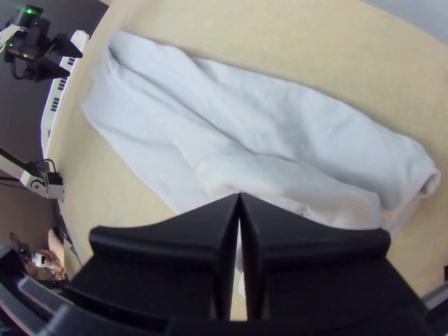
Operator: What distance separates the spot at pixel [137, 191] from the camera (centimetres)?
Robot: 31.5 centimetres
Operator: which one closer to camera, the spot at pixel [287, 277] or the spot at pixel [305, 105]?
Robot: the spot at pixel [287, 277]
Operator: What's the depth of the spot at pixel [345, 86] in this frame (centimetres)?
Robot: 17.0 centimetres
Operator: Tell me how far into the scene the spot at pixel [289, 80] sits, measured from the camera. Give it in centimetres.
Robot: 20.0 centimetres
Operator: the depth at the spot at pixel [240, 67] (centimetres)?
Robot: 23.0 centimetres
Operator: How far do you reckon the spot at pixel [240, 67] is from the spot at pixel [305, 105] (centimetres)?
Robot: 10.1 centimetres
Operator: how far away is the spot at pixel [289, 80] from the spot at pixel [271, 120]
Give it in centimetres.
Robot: 5.6 centimetres
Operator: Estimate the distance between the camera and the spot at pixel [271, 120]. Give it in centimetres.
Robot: 18.3 centimetres
